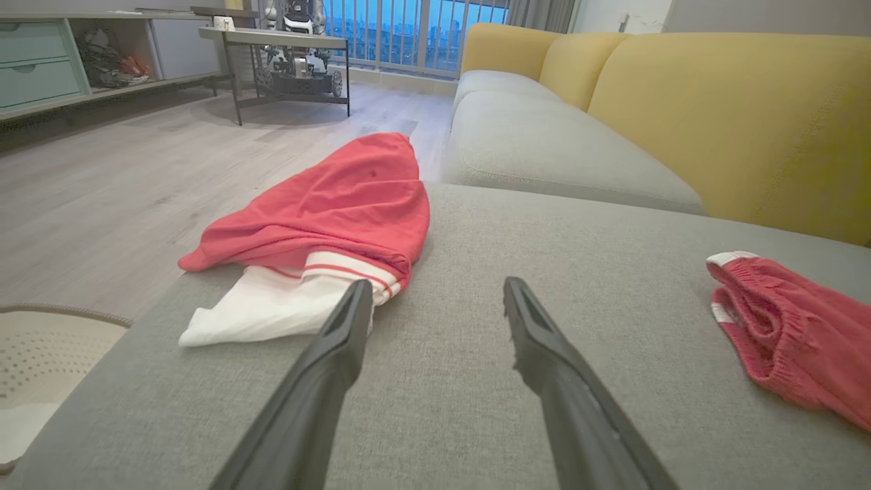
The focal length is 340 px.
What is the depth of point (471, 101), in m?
1.277
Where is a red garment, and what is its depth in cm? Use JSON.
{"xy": [797, 327], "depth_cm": 21.1}
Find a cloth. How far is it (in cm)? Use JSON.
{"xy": [328, 232], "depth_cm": 27.9}
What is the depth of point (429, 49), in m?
3.350
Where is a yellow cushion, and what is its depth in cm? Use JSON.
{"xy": [579, 52], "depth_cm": 167.2}
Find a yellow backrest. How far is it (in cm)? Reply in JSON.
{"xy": [742, 106], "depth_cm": 66.6}
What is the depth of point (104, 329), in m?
0.507
